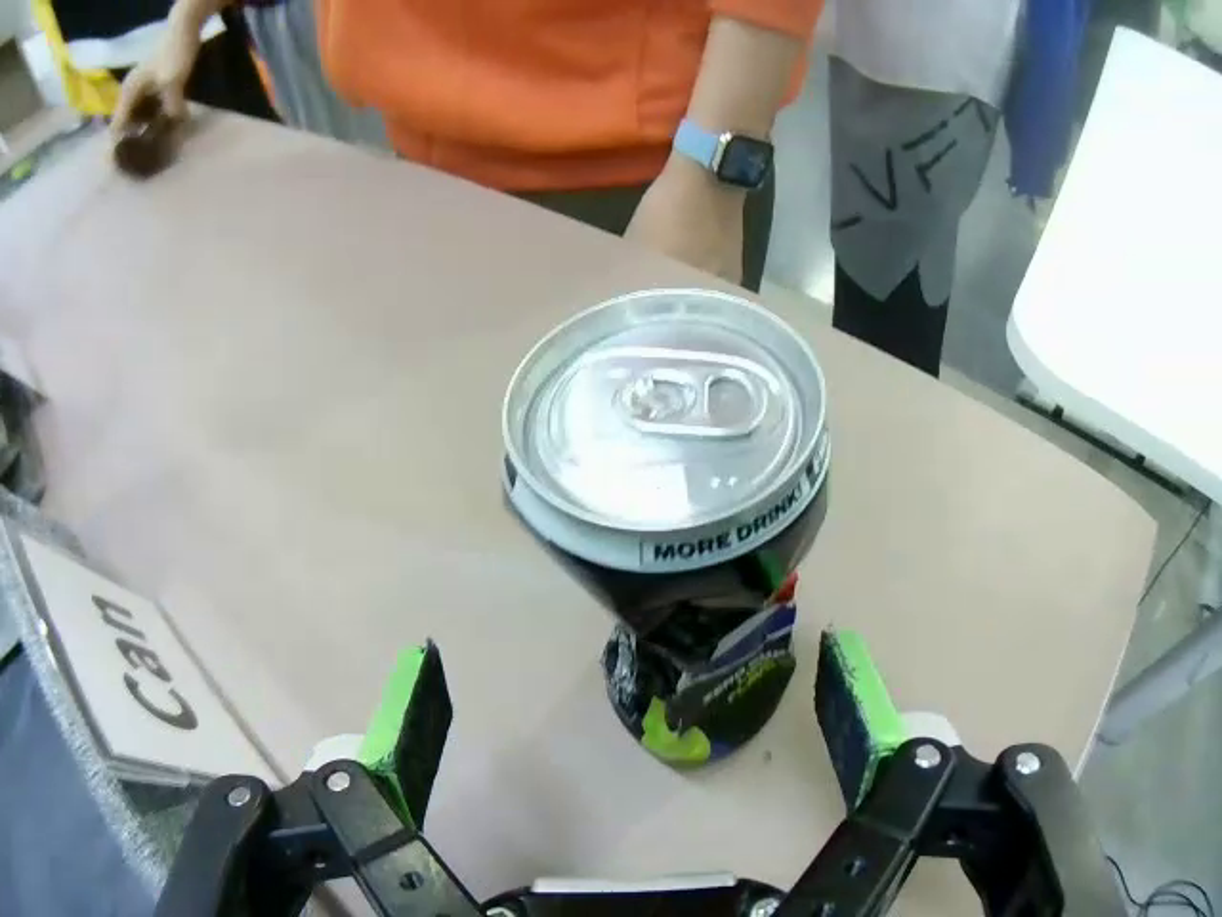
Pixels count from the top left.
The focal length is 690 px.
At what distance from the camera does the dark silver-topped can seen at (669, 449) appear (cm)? Roughly 10.8 cm.
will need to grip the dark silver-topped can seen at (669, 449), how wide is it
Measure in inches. Around 1.9 in, I'd say.
